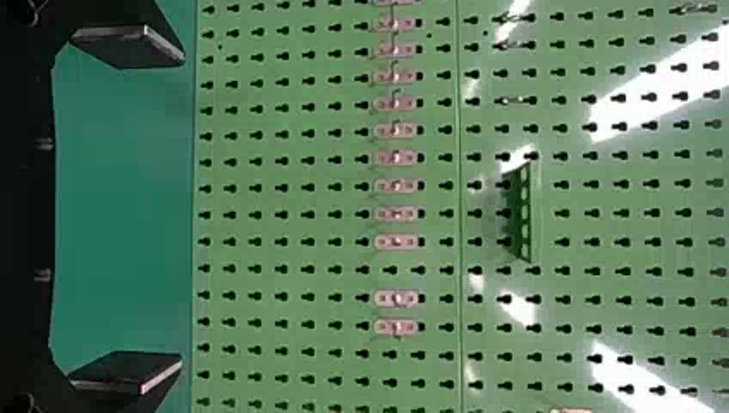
**Tell me the distance from the camera to pixel [551, 389]. (Unit: centimetres)**
63 cm

**Distance of pixel [458, 83] from the lens in centimetres?**
67 cm

**Distance of pixel [623, 193] relative to pixel [134, 322] in centimetres?**
83 cm

